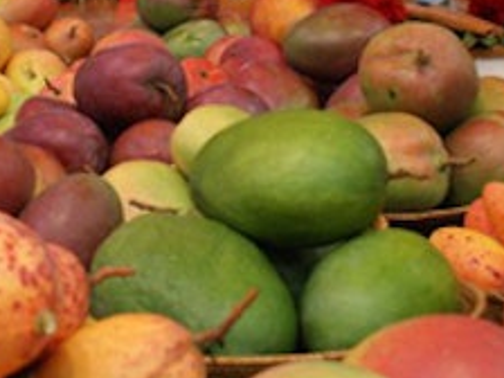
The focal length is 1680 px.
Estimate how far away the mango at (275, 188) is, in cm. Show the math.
Endpoints: (188, 179), (387, 179)
True size ≈ 13.1 cm
Size in the image = 387 - 188 = 199 px
Depth = focal length × true size / size in the image = 1680 × 13.1 / 199 = 110.6 cm
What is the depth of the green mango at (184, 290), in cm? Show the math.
Endpoints: (96, 252), (297, 316)
True size ≈ 13.1 cm
Size in the image = √((297 - 96)² + (316 - 252)²) = 211 px
Depth = focal length × true size / size in the image = 1680 × 13.1 / 211 = 104.3 cm
